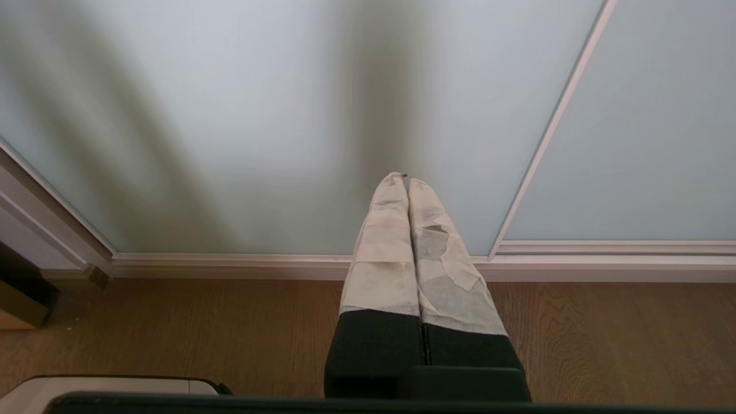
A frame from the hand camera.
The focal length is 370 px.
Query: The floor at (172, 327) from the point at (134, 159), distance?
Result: Straight-line distance, the floor at (172, 327) to the point at (134, 159): 0.390 m.
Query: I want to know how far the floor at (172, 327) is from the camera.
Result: The floor at (172, 327) appears at a camera distance of 0.767 m.
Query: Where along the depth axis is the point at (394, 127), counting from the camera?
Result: Measured from the camera, the point at (394, 127) is 0.509 m away.
